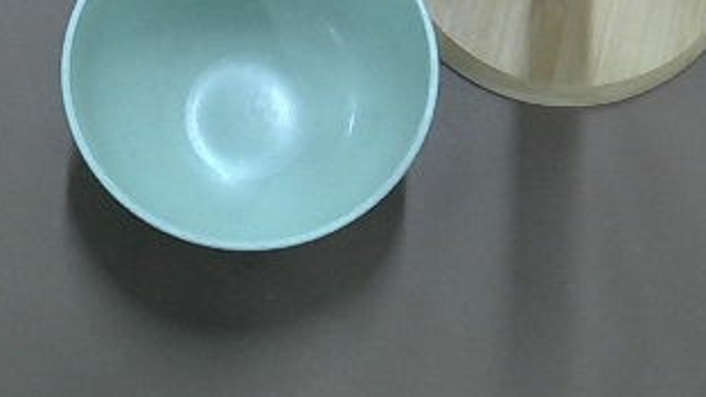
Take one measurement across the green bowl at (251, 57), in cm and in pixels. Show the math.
Actual size ≈ 13.3 cm
Opposite edges: (62, 72), (436, 72)
Size in pixels = 436 - 62 = 374 px
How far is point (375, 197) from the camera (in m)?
0.361
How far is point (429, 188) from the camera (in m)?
0.419
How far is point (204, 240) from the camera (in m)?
0.360
